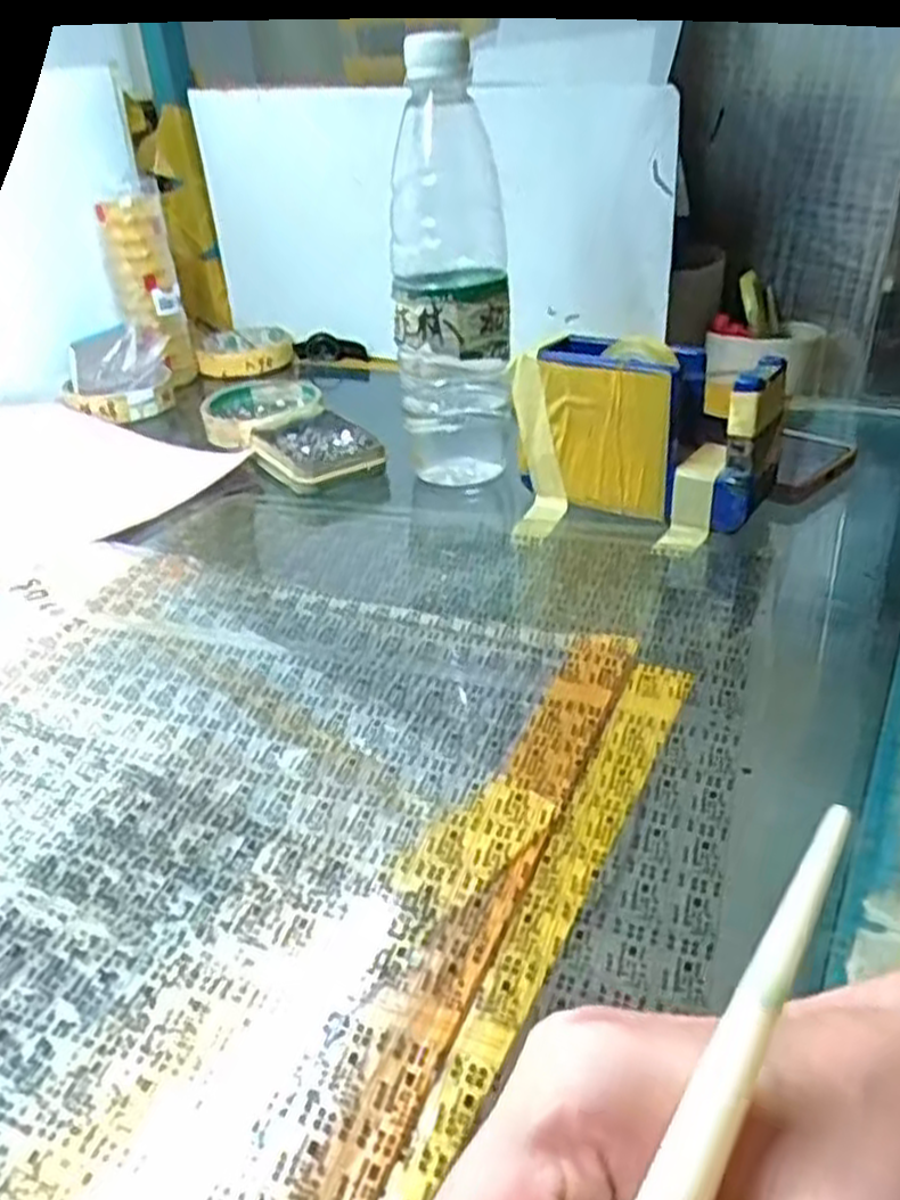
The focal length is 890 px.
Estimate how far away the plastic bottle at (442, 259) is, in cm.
49.5
